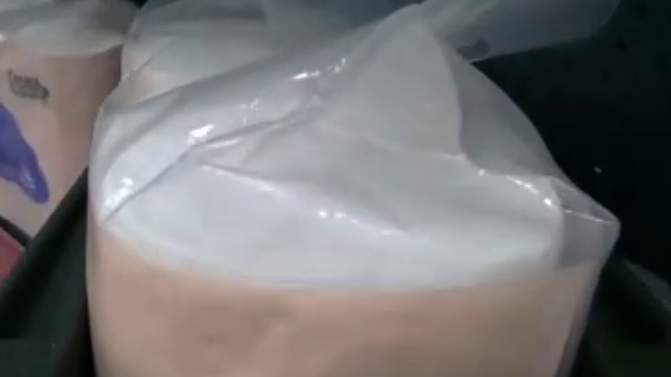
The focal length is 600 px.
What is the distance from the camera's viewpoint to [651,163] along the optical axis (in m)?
0.447

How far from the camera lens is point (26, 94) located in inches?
13.15

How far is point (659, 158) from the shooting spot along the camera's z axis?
442 mm

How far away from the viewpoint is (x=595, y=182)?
0.477m

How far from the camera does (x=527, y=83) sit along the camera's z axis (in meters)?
0.466

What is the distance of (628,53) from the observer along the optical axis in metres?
0.416

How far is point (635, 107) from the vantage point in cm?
43.3

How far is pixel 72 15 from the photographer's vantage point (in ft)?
1.066
